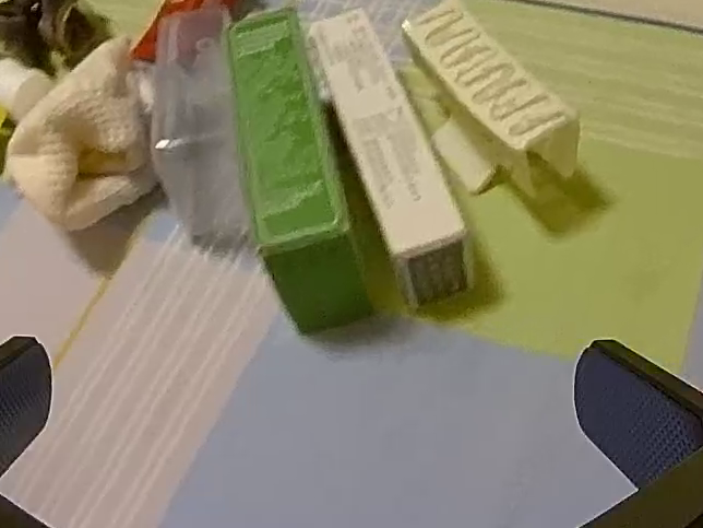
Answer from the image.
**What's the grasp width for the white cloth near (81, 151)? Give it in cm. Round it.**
6

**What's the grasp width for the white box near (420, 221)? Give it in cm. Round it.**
3

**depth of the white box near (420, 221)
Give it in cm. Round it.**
27

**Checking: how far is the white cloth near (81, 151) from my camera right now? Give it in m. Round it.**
0.34

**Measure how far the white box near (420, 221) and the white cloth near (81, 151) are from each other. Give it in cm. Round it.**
15

